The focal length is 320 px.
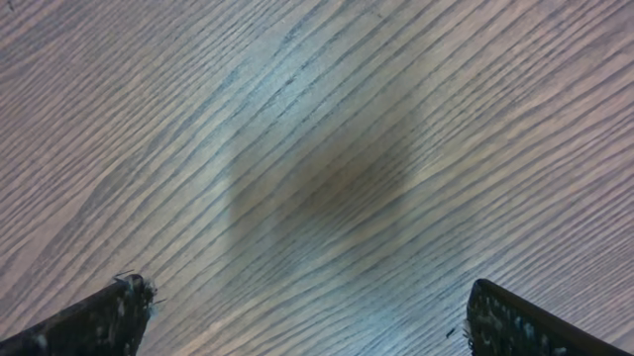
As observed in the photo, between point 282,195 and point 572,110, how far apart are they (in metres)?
0.182

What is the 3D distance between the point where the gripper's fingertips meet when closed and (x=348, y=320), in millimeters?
135

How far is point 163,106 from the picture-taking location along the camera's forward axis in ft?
0.645

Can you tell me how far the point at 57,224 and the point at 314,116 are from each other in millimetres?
182

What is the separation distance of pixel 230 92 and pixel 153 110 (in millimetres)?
50

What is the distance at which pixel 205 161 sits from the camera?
0.658ft

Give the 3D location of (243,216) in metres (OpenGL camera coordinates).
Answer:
(-0.045, -0.025, -0.205)

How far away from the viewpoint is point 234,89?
0.637 feet

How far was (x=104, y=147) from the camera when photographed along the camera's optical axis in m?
0.201

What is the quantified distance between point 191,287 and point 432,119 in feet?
0.617

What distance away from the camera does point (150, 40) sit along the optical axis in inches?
7.54

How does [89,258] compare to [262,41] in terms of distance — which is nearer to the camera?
[262,41]

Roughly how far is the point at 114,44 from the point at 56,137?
7.0 cm

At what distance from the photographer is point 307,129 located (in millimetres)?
196

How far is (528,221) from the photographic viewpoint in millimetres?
200

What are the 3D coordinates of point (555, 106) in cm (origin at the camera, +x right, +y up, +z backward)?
(14.4, 4.2, -19.0)

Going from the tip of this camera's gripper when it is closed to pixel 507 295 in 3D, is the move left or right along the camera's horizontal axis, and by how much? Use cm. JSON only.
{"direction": "right", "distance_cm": 4.9}

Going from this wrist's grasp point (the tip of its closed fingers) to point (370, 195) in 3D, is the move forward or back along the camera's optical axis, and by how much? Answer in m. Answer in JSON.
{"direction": "forward", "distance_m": 0.106}

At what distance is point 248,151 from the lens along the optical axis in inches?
7.84

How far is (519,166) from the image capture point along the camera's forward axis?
0.643ft

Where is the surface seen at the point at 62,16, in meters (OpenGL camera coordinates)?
(-0.151, 0.096, -0.191)

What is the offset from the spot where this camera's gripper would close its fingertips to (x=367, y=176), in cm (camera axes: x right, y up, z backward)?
(3.3, 3.5, -10.5)

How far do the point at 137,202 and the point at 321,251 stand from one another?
0.402 ft

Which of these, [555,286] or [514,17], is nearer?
[514,17]
